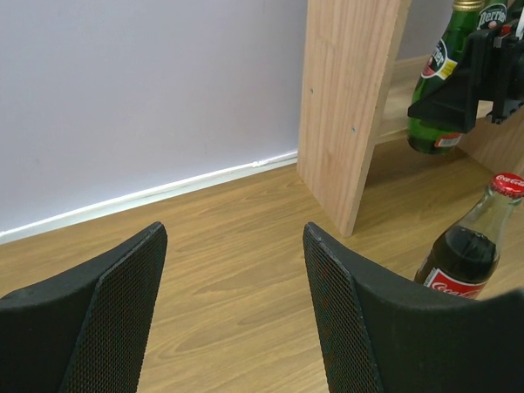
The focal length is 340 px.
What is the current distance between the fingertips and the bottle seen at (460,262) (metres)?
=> The straight-line distance between the gripper tips and the bottle seen at (460,262) is 0.302 metres.
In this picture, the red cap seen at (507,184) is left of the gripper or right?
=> Compared with the jaws, the red cap seen at (507,184) is off to the right.
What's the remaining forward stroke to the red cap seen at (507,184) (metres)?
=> The remaining forward travel before the fingers are even with the red cap seen at (507,184) is 0.107 metres.
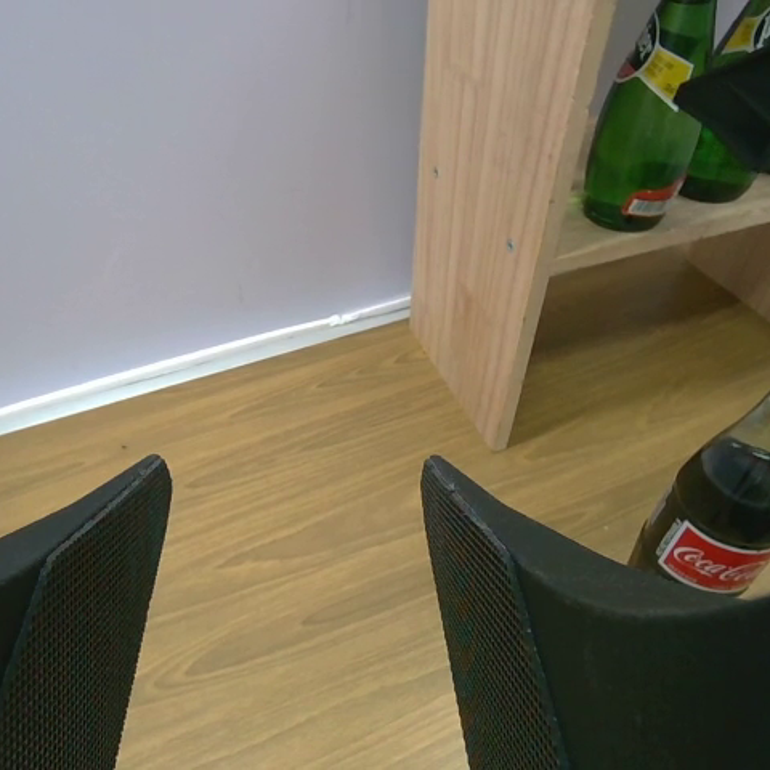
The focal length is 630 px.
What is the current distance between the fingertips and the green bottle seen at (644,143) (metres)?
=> The straight-line distance between the gripper tips and the green bottle seen at (644,143) is 0.397 metres.
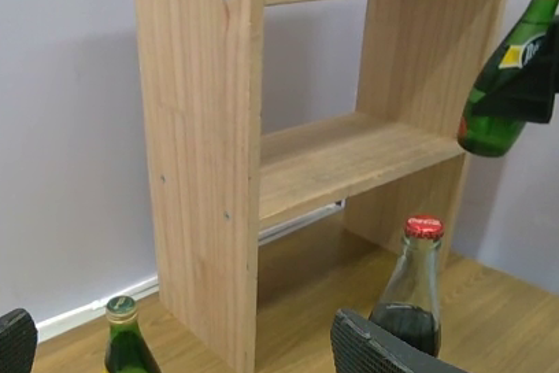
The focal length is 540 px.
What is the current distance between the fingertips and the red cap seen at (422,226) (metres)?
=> The straight-line distance between the gripper tips and the red cap seen at (422,226) is 0.287 metres.
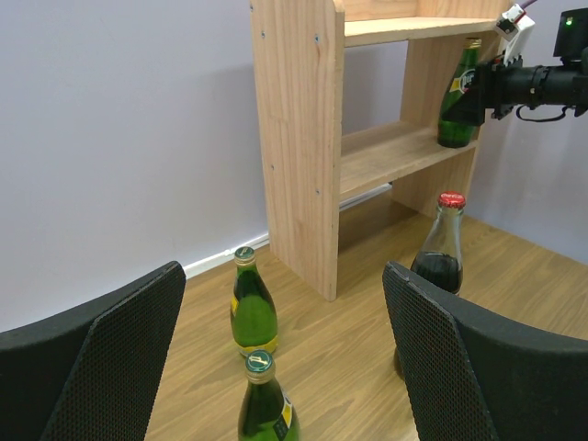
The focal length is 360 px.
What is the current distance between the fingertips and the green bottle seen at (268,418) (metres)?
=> The straight-line distance between the gripper tips and the green bottle seen at (268,418) is 0.256 metres.
